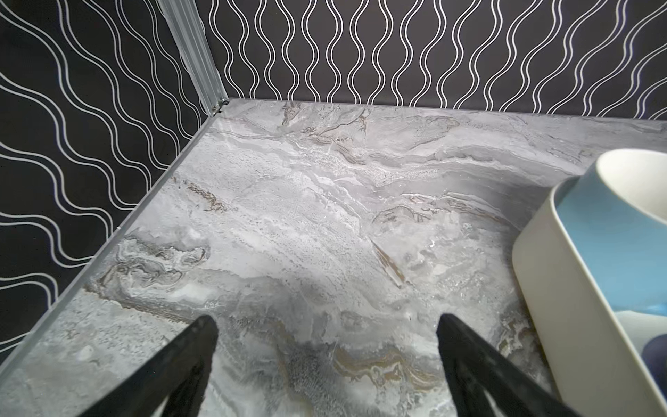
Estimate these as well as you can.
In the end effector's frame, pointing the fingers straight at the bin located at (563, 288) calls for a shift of 0.165 m to the right and 0.039 m down.
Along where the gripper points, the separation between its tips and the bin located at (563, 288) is 0.054 m.
